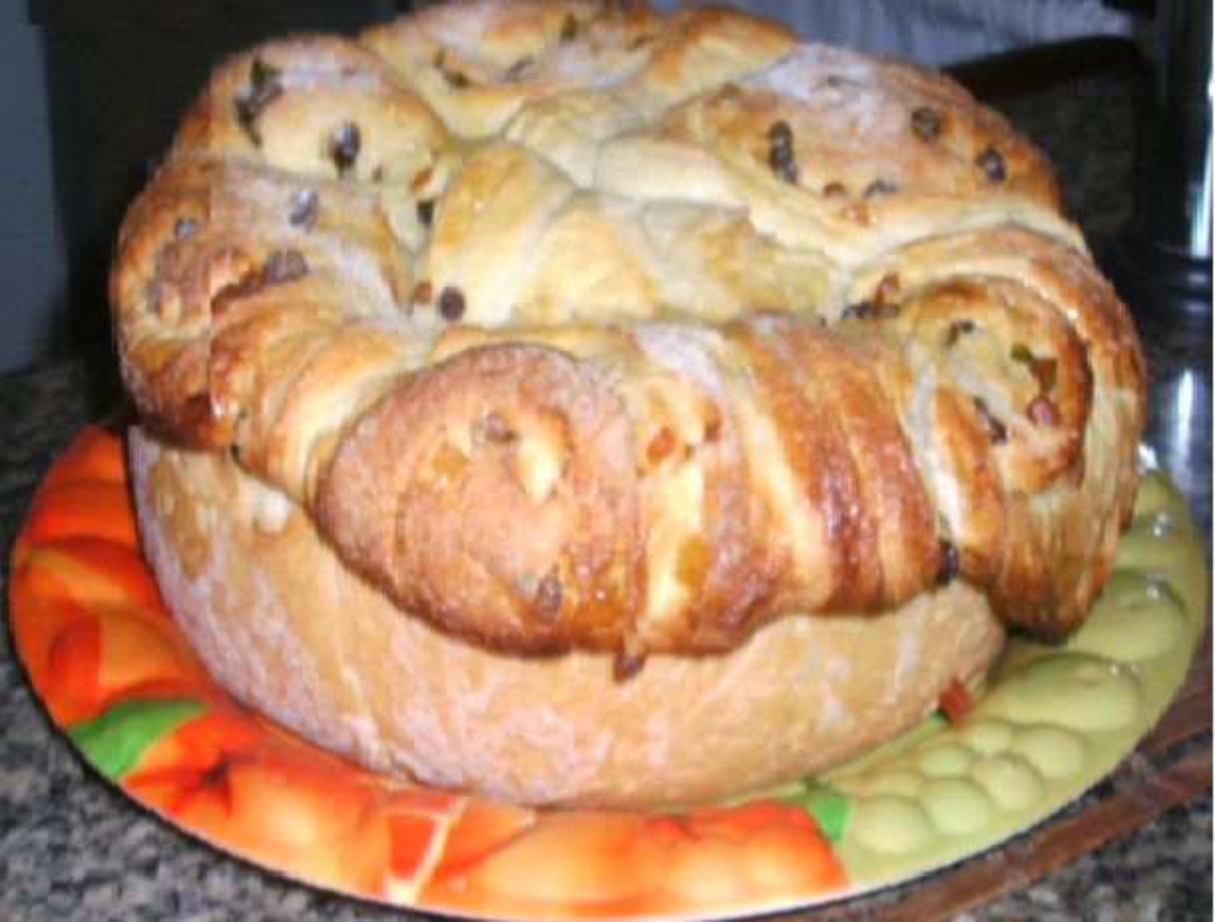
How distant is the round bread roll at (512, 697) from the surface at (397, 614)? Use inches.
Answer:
1.3
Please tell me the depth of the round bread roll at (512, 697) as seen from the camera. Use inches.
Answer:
24.6
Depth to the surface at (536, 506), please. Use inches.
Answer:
23.8
